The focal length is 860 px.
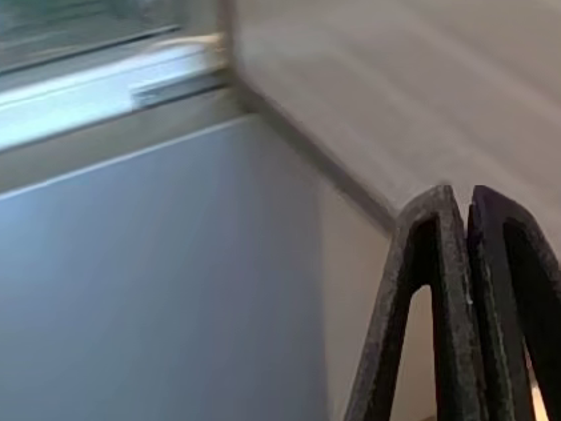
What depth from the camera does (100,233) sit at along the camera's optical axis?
2.532ft

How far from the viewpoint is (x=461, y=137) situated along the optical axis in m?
0.482

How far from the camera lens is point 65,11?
0.752 meters

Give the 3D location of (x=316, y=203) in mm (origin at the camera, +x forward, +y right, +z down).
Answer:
(878, 36, -8)

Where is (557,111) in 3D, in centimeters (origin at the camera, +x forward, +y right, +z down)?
(40.3, 13.2, -4.8)

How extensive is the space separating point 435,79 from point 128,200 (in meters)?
0.361

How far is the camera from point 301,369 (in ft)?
3.304

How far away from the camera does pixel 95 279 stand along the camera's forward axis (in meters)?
0.795

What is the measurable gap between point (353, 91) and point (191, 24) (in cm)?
27.2

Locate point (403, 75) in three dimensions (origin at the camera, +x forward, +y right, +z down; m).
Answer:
(0.515, 0.073, -0.081)

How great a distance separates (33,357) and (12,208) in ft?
0.525

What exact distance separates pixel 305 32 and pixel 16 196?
273mm

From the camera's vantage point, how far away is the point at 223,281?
0.870 meters

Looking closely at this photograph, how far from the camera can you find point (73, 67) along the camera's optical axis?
2.518 ft

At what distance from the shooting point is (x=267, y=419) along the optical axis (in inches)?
40.23

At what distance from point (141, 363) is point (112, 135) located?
239 mm

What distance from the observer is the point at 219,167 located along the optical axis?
0.796 meters

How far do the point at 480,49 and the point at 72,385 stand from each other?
1.851 feet
